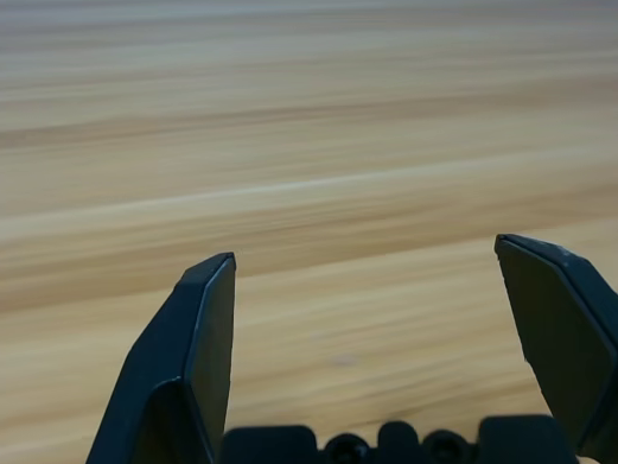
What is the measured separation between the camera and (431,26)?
546 mm

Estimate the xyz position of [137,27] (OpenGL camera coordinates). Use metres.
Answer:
(-0.183, 0.217, -0.501)

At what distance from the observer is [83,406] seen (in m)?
0.190

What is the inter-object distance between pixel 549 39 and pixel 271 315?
1.660 ft

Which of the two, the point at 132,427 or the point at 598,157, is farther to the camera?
the point at 598,157

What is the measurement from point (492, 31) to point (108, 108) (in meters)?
0.438

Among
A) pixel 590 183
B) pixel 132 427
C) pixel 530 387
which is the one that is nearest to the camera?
pixel 132 427

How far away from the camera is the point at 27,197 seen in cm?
29.0

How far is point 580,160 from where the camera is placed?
0.370 meters

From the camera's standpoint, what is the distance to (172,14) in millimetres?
529

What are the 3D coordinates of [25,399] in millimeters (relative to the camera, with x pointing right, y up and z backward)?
(-117, -69, -191)

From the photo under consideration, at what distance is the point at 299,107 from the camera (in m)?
0.400

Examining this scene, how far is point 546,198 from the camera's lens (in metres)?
0.329

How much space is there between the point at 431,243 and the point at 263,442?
0.783ft

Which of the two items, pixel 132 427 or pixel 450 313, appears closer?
pixel 132 427

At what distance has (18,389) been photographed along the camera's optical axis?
19.4 centimetres

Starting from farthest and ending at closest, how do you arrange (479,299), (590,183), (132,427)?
(590,183) > (479,299) > (132,427)

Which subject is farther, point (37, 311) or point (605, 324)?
point (37, 311)

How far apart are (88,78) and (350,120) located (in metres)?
0.235

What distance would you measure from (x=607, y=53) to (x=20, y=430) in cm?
62.8

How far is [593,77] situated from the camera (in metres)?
0.482

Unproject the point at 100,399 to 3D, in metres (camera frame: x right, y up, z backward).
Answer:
(-0.087, -0.070, -0.192)

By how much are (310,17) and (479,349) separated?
449mm
